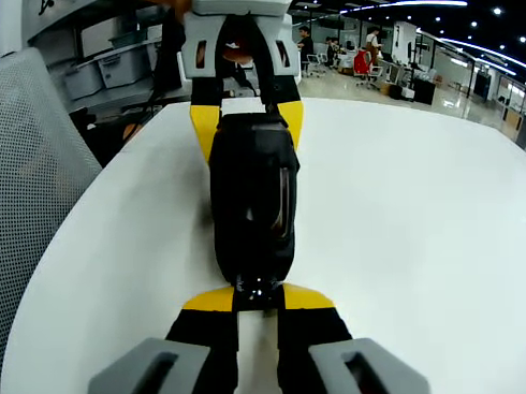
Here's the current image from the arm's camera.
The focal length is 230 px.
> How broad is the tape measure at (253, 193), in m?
The tape measure at (253, 193) measures 0.044 m across.
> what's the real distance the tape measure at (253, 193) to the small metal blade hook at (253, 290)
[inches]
In the real scene, the tape measure at (253, 193) and the small metal blade hook at (253, 290) are separated by 2.0 in, point to point.
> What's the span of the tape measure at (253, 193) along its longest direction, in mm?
The real-world length of the tape measure at (253, 193) comes to approximately 88 mm.
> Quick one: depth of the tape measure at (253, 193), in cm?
The estimated depth of the tape measure at (253, 193) from the camera is 10.7 cm.
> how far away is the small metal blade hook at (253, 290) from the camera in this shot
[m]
The depth of the small metal blade hook at (253, 290) is 0.109 m.
